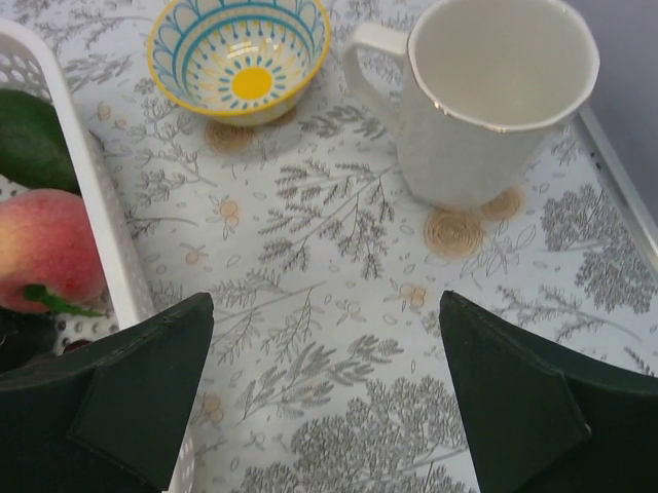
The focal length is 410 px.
Prompt: How much approach distance remains between the fingertips and the green fruit at pixel x=35, y=159, in meters? Answer in JSON.
Response: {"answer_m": 0.122}

Prompt: How far left or right should I steer the arm to line up with the green fruit at pixel x=35, y=159, in meters? Answer in JSON. Use signs: + is right.
Response: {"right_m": -0.183}

